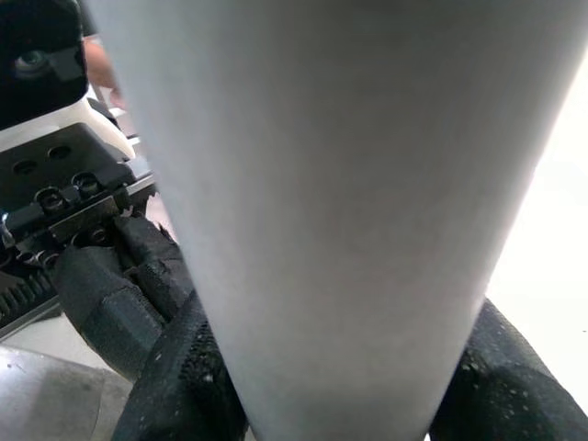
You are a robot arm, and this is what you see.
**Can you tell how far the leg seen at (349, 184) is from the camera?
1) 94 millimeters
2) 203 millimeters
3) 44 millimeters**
3)

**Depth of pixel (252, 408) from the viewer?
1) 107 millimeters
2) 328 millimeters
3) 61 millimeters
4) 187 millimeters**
3)

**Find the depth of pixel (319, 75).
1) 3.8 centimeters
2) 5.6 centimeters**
1)

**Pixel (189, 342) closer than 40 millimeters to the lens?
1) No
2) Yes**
1)

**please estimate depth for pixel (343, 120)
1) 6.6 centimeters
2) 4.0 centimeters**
2)

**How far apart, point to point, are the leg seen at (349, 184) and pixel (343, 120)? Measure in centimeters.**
0.8 centimeters

